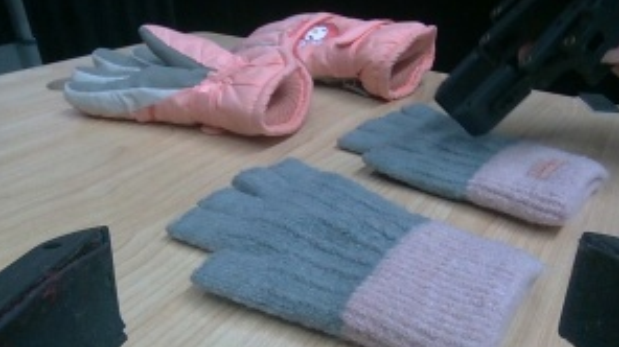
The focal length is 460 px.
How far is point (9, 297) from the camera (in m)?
0.064
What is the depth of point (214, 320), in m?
0.180
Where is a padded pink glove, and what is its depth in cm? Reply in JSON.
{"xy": [379, 51], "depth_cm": 37.2}
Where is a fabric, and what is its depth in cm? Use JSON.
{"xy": [325, 258], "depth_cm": 19.4}
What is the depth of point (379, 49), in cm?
37.3
